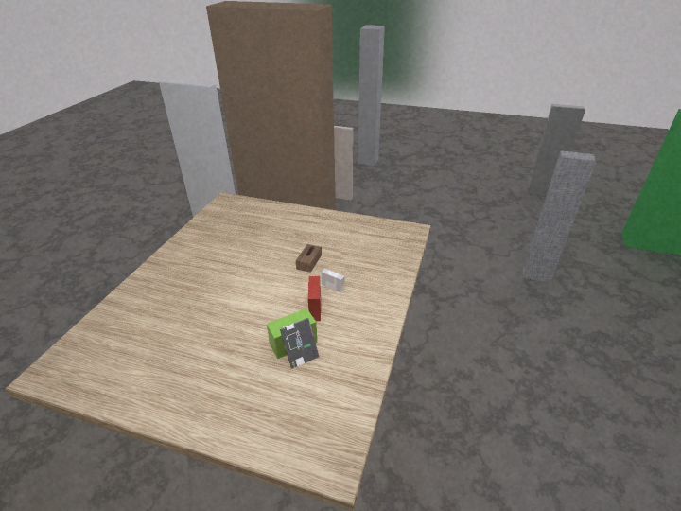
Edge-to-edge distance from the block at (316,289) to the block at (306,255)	4.3in
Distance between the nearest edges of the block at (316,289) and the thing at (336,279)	1.8in
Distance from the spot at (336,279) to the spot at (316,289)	3.9in
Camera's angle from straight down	53°
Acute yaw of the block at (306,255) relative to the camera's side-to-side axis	71°
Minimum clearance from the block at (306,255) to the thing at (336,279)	2.3in
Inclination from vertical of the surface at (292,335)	29°
